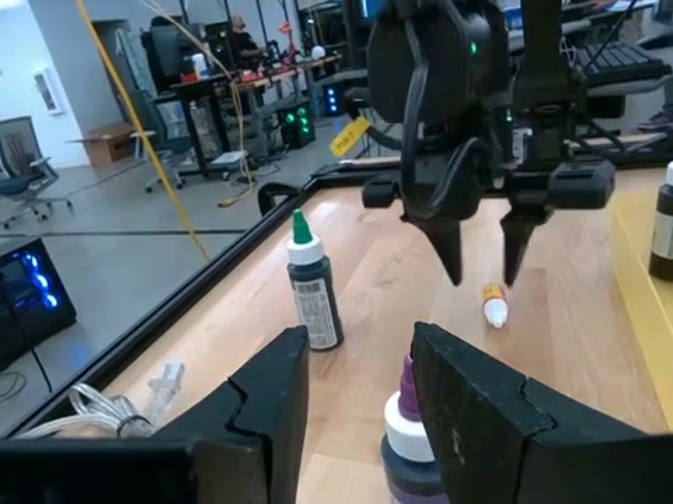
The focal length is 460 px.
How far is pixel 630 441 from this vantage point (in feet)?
0.140

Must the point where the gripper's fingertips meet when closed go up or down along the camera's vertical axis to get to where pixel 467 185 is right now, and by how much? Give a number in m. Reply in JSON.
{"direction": "up", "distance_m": 0.062}

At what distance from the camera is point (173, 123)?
453.9 centimetres

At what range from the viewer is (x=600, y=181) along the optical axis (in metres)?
0.293

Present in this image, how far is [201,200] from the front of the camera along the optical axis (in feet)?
12.333

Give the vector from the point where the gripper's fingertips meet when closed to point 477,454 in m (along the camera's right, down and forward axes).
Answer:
(0.018, 0.012, -0.037)

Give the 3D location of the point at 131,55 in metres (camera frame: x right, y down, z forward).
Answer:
(-2.222, -2.129, 4.786)

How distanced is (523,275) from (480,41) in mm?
246

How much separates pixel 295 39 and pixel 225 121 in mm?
1035

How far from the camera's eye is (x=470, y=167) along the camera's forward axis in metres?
0.289

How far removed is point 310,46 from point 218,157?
4.527 feet

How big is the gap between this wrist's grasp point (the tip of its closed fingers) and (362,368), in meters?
0.258

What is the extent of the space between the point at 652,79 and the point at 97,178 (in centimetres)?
540.7

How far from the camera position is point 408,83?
26.0cm

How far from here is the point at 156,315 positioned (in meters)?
0.451

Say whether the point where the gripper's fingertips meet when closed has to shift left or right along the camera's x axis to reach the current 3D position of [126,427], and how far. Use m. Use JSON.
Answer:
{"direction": "left", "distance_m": 0.146}

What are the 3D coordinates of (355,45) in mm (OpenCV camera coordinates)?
(49, -554, 1220)

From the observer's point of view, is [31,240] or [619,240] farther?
[31,240]

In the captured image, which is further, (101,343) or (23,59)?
(23,59)

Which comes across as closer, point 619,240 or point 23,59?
point 619,240

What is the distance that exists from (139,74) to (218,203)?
2318mm

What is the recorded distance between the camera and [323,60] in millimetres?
4309

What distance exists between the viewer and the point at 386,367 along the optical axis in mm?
355

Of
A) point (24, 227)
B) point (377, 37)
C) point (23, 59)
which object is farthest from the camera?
point (23, 59)

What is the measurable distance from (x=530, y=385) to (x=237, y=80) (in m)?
4.247

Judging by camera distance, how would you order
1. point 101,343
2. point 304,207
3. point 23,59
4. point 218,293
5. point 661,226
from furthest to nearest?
point 23,59 > point 101,343 > point 304,207 > point 218,293 > point 661,226

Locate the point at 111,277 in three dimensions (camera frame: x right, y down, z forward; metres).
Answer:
(-1.359, 0.156, 2.663)
